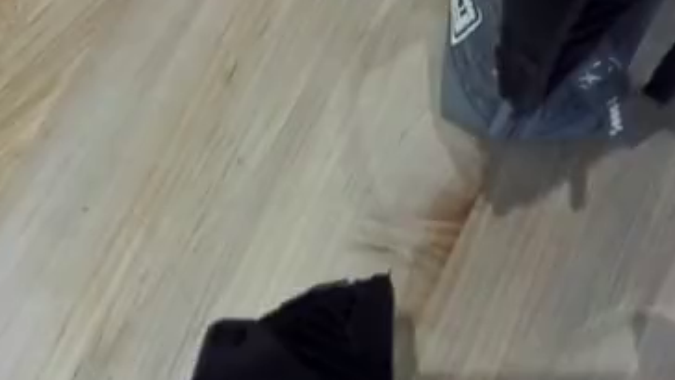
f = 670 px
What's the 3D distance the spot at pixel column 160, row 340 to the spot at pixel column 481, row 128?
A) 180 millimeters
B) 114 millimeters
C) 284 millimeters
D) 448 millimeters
A
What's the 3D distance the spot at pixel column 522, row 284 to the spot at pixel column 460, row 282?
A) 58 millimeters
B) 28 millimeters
B
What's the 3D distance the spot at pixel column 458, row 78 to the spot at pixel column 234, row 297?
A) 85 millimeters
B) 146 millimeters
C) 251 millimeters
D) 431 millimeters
B
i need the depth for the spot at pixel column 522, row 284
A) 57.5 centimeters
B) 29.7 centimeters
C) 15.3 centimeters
B
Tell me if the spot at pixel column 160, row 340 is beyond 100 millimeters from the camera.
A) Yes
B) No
A
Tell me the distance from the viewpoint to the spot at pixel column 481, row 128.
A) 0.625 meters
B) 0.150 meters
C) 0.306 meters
C
